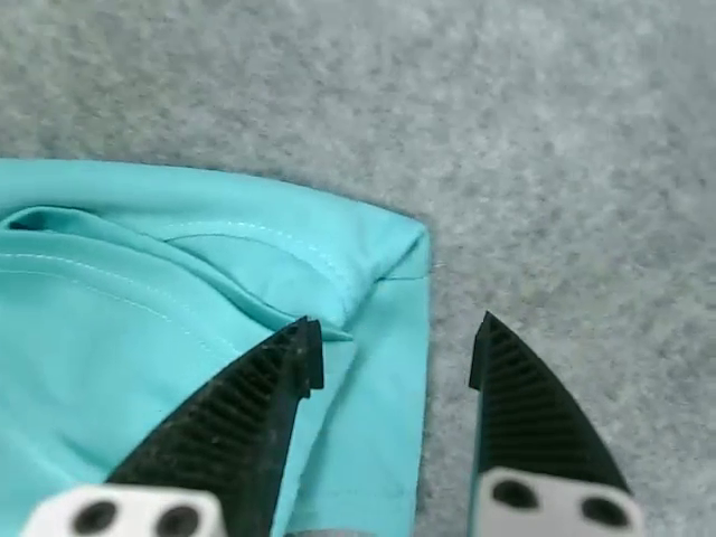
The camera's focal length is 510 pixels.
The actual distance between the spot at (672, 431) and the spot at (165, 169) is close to 0.195 metres.
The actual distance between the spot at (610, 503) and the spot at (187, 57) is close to 0.142 metres.
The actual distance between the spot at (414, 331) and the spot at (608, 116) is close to 0.087 metres.
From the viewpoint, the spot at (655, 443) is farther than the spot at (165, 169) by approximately 0.039 metres.
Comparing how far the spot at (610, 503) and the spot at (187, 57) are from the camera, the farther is the spot at (187, 57).
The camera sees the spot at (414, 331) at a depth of 0.167 metres.
